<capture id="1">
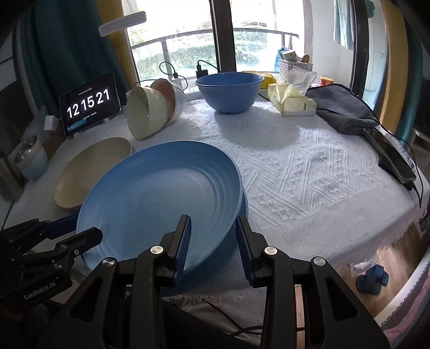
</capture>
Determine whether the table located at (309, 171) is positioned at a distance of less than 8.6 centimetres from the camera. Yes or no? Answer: no
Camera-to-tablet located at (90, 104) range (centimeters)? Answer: ~43.0 centimetres
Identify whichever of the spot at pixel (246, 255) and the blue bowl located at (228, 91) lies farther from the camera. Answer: the blue bowl located at (228, 91)
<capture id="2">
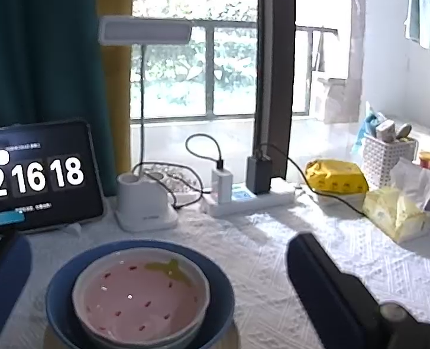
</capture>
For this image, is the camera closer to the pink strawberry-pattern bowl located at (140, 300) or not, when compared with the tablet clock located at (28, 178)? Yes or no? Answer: yes
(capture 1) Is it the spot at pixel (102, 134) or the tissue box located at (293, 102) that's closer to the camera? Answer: the tissue box located at (293, 102)
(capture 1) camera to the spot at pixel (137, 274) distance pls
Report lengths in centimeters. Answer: ~5.8 centimetres
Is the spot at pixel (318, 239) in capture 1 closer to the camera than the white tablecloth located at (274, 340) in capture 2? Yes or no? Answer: yes
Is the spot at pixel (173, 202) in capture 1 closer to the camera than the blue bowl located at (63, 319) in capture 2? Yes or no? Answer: yes
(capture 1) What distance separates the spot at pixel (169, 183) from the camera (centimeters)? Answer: ~20.6 centimetres
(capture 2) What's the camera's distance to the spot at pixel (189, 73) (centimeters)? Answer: ~218.3 centimetres
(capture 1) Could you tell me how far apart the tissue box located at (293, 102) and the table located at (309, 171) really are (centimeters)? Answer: ~19.2 centimetres
